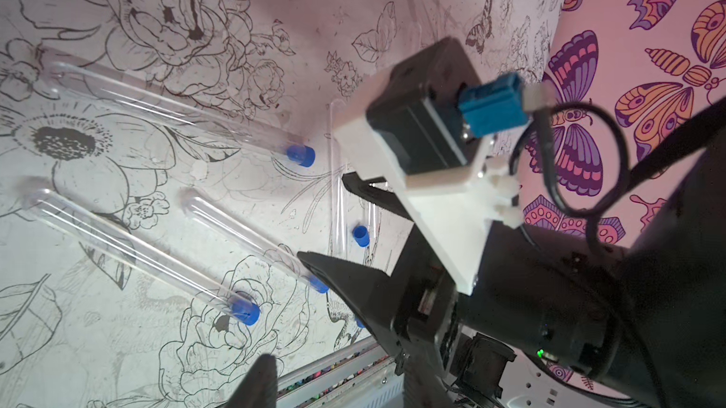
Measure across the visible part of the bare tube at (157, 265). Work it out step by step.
Real size: about 15.5 cm
Endpoints: (28, 195), (257, 320)
Size in the image = sqrt((257 - 28)^2 + (320 - 195)^2) = 261 px
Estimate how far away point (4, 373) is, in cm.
15.7
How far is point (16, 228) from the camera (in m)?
0.15
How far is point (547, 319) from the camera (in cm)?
13.6
